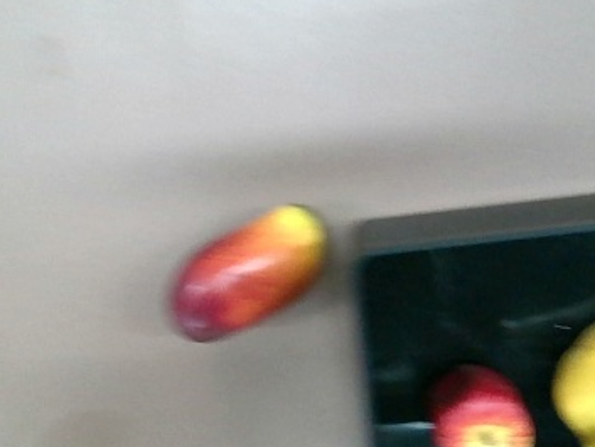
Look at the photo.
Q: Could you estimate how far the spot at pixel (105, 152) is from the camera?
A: 46.0 centimetres.
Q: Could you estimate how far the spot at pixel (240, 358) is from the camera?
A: 50.3 centimetres.
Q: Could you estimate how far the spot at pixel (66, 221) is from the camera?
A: 47.2 centimetres.
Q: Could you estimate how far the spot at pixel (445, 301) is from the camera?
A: 49.3 centimetres.
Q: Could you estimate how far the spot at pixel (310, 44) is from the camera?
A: 44.3 centimetres.
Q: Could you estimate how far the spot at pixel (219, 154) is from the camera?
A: 46.2 centimetres.
